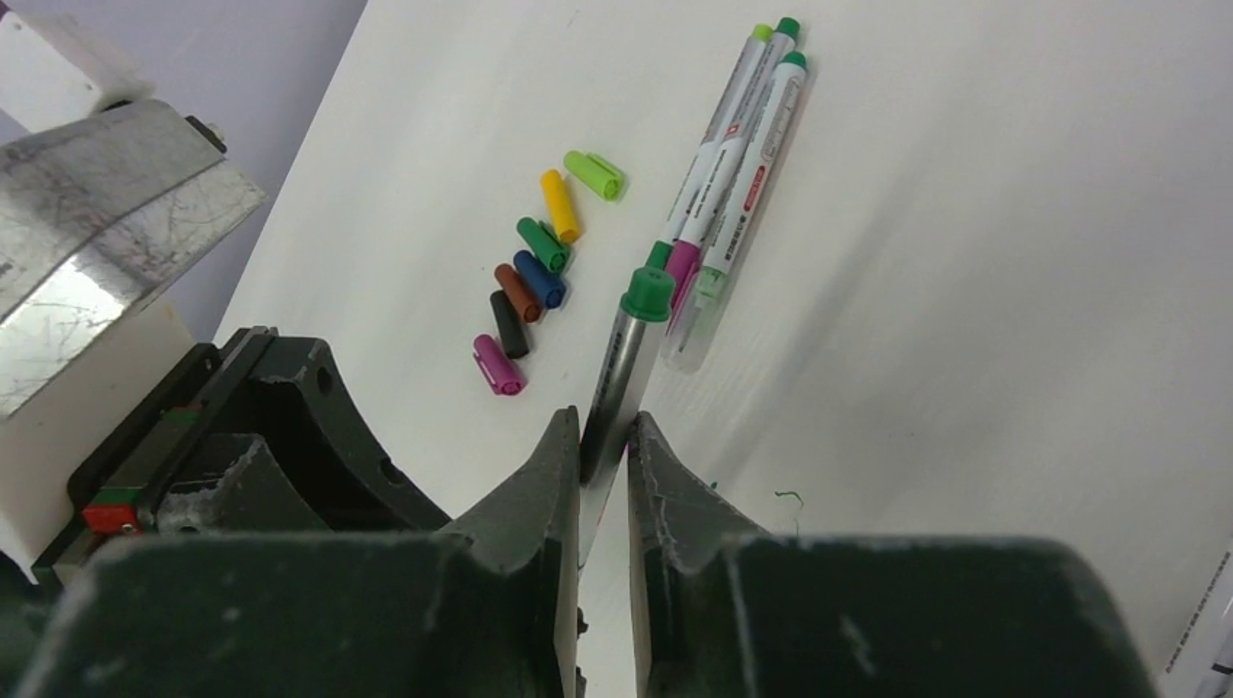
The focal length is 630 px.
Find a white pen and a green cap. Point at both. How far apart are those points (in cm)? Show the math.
White pen: at (687, 250), depth ≈ 25.8 cm
Green cap: at (649, 297), depth ≈ 13.4 cm
Gap across the image ≈ 3.7 cm
Depth gap = 25.8 - 13.4 = 12.4 cm
Straight-line distance = √(gap across the image² + depth gap²) = √(3.7² + 12.4²) = 12.9 cm
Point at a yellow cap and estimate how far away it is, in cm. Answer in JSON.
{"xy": [554, 185], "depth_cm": 32.6}
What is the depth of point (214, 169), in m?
0.11
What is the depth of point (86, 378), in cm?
11.4
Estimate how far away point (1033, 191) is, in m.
0.19
